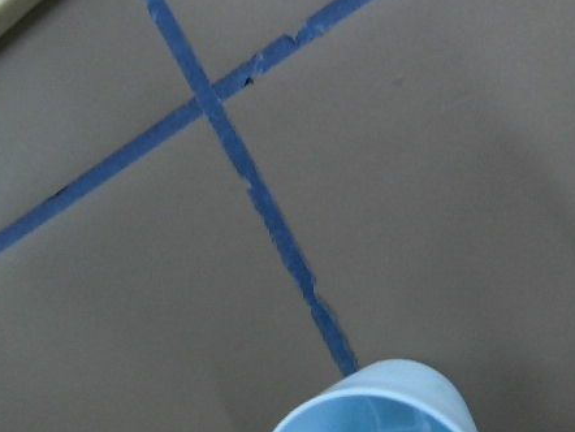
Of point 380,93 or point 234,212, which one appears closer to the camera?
point 380,93

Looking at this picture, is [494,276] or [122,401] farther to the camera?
[122,401]

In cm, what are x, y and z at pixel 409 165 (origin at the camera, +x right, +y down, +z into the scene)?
(5.2, -2.1, 25.6)

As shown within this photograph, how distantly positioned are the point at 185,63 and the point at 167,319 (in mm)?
123

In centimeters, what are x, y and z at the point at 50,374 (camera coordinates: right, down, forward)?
(-12.2, 8.1, 31.4)

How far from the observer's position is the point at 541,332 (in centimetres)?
24.1

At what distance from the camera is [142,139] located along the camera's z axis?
11.61 inches

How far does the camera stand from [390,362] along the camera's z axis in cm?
24.8

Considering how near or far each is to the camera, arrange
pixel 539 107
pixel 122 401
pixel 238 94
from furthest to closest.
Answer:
1. pixel 122 401
2. pixel 238 94
3. pixel 539 107

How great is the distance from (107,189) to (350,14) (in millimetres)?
145

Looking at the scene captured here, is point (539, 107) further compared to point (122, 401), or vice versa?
point (122, 401)

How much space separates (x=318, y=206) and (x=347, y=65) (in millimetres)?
63

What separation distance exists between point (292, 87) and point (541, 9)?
0.355 ft

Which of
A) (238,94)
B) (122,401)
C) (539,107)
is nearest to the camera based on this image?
(539,107)

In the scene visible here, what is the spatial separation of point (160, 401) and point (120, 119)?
0.457ft

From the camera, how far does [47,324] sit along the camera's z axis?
314mm

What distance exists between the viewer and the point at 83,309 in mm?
307

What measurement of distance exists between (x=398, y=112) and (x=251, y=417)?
0.153m

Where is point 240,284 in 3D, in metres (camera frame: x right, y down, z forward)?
(-0.022, 0.032, 0.281)

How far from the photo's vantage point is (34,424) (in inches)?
12.51

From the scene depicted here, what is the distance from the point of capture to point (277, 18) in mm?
272

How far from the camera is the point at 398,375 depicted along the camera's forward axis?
216 millimetres

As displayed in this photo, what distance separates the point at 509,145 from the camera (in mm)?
243
